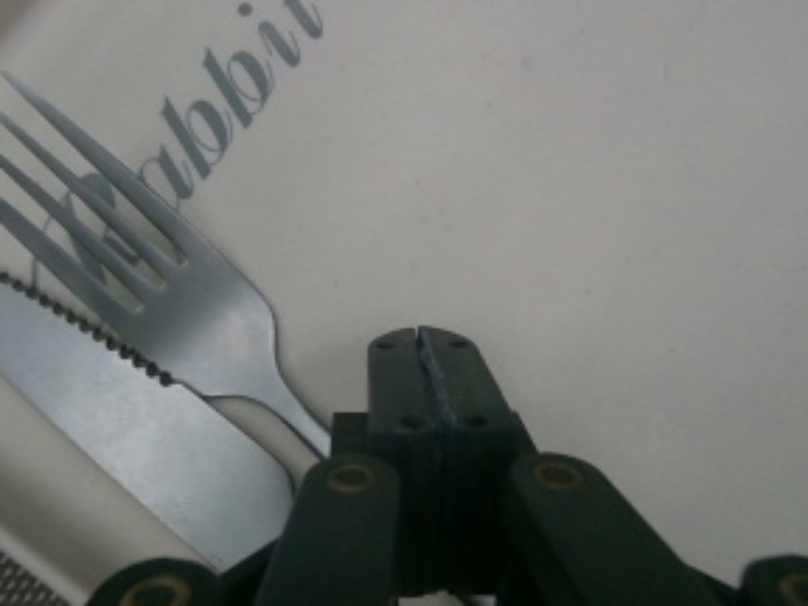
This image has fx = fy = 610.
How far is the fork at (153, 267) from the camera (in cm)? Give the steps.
Actual size ≈ 2.5 cm
Endpoints: (102, 321), (192, 228)
Apparent size = √((192 − 102)² + (321 − 228)²) = 129 px
Distance from the camera = focal length × actual size / apparent size = 610 × 2.5 / 129 = 11.8 cm
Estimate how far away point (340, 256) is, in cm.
12.0
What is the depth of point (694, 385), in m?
0.116
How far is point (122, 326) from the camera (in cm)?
11.6
